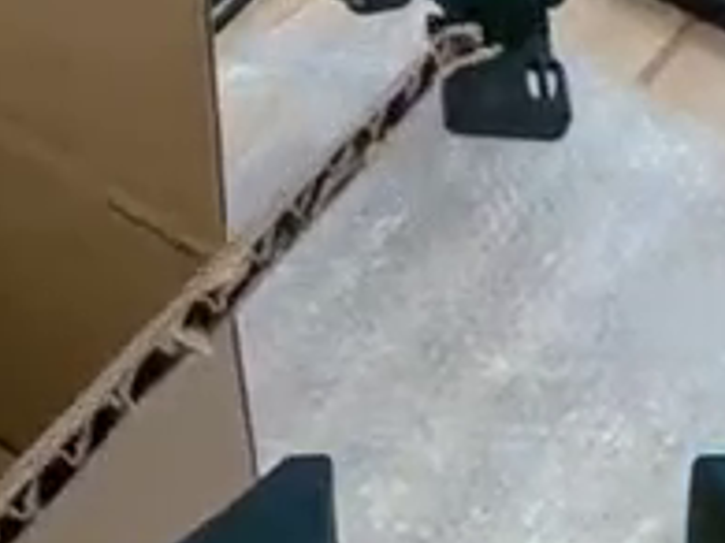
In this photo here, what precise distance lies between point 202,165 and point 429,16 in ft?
1.44

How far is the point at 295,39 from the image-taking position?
0.71 metres

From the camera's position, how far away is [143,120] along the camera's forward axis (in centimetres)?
26.6

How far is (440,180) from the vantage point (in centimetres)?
64.2

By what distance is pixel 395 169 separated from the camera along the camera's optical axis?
2.124 ft

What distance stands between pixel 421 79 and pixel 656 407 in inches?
16.81

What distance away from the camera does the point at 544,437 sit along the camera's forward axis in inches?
21.71

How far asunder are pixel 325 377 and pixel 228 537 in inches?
19.17

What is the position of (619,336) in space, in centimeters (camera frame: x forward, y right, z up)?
(58.3, 12.6, -3.2)

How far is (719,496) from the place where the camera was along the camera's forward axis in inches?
3.75

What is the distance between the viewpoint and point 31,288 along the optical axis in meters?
0.38

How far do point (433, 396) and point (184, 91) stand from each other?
338 millimetres

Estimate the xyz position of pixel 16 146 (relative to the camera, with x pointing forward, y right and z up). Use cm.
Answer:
(31.5, -8.8, 3.2)

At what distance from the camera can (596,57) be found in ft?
2.28

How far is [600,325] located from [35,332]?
0.29 metres

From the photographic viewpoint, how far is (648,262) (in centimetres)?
60.8

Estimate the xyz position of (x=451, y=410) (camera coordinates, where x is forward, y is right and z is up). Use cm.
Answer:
(56.0, 4.2, -6.5)
